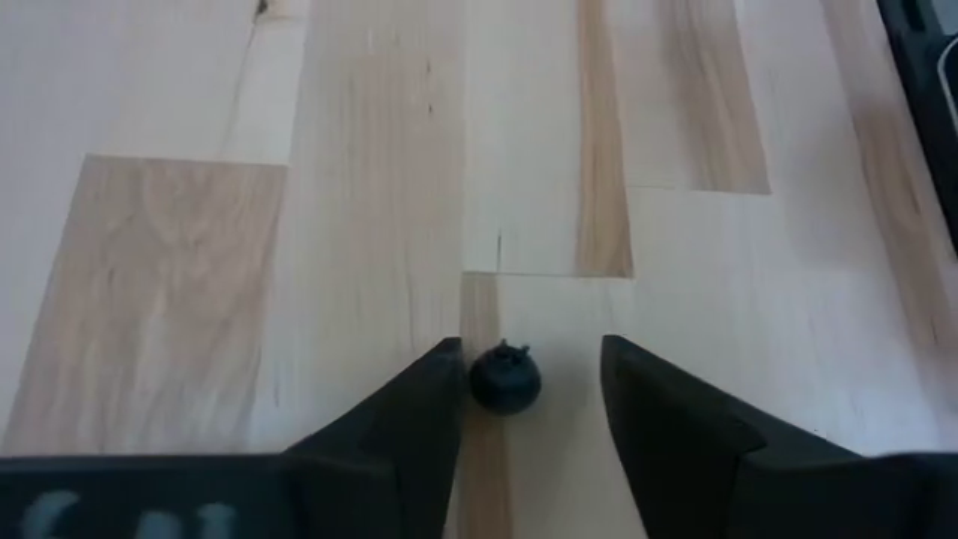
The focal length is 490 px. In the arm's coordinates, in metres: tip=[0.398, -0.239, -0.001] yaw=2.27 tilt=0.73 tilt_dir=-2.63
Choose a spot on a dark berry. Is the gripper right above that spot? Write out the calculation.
Dark berry: pixel (505, 379)
Spot straight below the gripper: (528, 359)
Error right in the picture ≈ -0.006 m
Error up in the picture ≈ -0.005 m
Picture right, in the arm's axes = (cos(yaw), sin(yaw)) = (cos(2.27), sin(2.27)) = (-0.644, 0.765)
Picture up, in the arm's axes = (-sin(yaw), cos(yaw)) = (-0.765, -0.644)
Move = error right × picture right + error up × picture up = -0.006 × (-0.644, 0.765) + (-0.005) × (-0.765, -0.644) = (0.008, -0.001) m
Goal = tip + move = (0.398, -0.239) + (0.008, -0.001) = (0.406, -0.240) m
Length of the move = √(0.008² + (-0.001)²) = 0.008 m
Lined up (within 0.02 m)? 0.008 < 0.02, so yes
